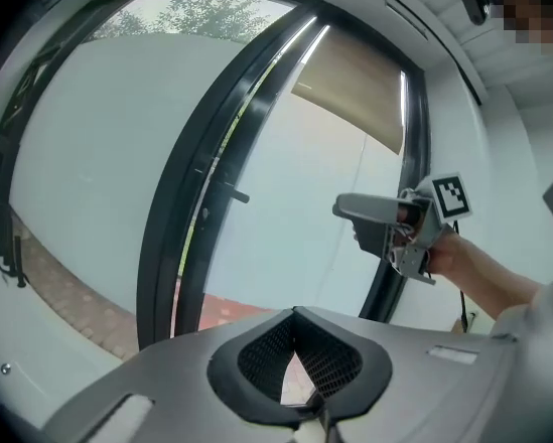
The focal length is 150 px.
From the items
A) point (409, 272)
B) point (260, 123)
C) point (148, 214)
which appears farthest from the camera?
point (260, 123)

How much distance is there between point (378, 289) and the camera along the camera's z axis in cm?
55.1

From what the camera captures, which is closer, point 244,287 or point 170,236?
point 170,236

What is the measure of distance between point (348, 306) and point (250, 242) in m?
0.52

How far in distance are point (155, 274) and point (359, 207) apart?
50.1cm

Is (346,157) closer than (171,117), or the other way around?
(171,117)

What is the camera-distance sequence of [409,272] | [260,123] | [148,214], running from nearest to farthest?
1. [409,272]
2. [148,214]
3. [260,123]

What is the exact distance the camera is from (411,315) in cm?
41.5

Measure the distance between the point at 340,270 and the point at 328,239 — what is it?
14.6 centimetres

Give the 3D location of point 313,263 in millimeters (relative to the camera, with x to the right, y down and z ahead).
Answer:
(139, 158, 545)

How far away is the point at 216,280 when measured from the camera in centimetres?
47.0

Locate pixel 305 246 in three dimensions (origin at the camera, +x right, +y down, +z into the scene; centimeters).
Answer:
(10.6, 9.0, 53.8)

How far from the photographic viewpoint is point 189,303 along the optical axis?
440mm

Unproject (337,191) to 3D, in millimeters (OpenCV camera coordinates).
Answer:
(237, -117, 555)

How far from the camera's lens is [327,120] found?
1.769ft

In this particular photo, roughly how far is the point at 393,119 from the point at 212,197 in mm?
970

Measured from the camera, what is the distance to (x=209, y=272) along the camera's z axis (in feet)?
1.52

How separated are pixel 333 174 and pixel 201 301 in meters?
0.67

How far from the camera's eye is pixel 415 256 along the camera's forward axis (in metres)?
0.15

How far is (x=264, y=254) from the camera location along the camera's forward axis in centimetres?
50.8

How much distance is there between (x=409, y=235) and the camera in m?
0.16

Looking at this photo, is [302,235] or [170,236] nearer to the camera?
[170,236]

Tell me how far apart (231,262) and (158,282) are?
22.7 centimetres
